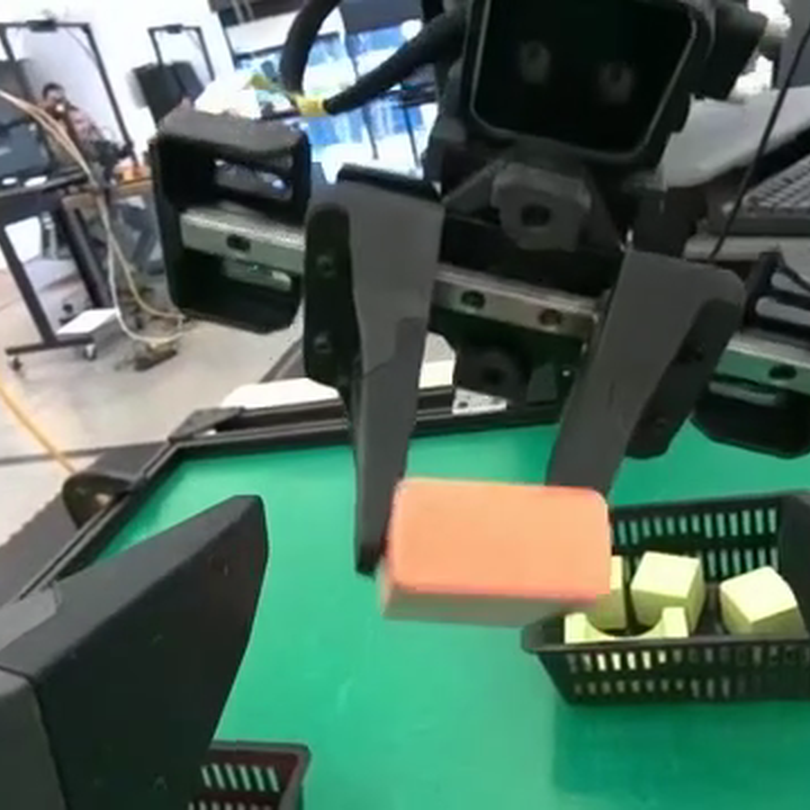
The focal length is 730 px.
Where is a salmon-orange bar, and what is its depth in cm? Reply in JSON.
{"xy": [500, 547], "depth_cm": 13.5}
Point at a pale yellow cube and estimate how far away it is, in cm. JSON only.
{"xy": [669, 586], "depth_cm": 39.7}
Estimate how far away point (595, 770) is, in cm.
34.4
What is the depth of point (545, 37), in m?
0.17
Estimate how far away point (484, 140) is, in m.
0.19
